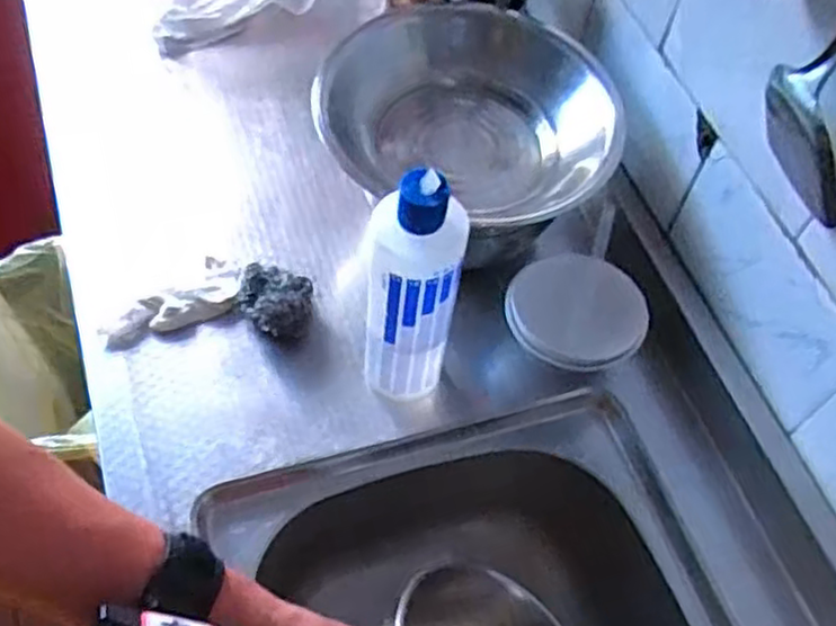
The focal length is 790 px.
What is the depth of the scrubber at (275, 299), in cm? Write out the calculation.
Edges: (274, 265), (274, 343)
True size ~ 6.8 cm
Apparent size = 343 - 265 = 78 px
Depth = focal length * true size / apparent size = 790 * 6.8 / 78 = 68.9 cm
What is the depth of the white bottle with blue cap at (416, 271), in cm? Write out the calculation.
Edges: (431, 167), (385, 398)
True size ~ 17.2 cm
Apparent size = sqrt((431 - 385)**2 + (398 - 167)**2) = 236 px
Depth = focal length * true size / apparent size = 790 * 17.2 / 236 = 57.6 cm
